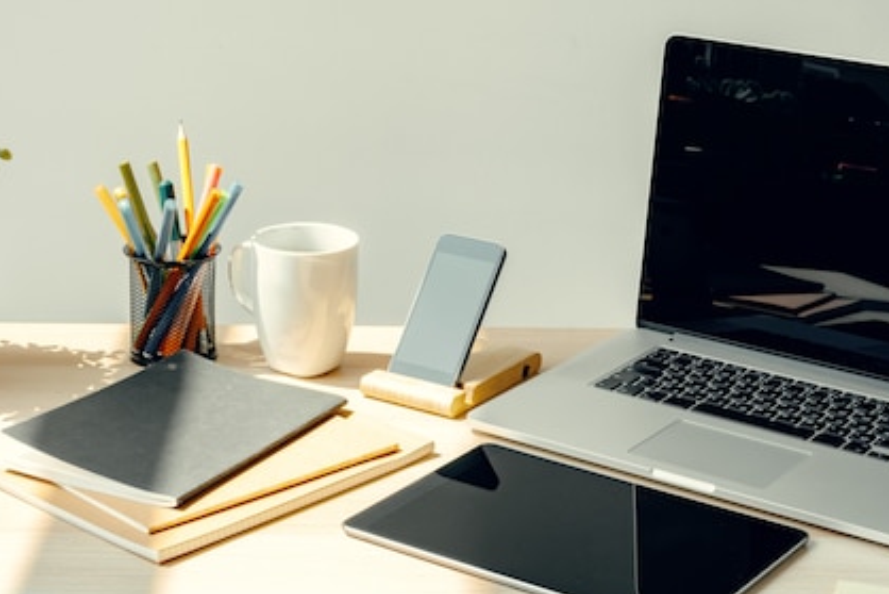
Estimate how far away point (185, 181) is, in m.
1.34
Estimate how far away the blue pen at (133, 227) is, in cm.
131.4
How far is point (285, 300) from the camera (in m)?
1.30
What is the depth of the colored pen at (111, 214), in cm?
131.3
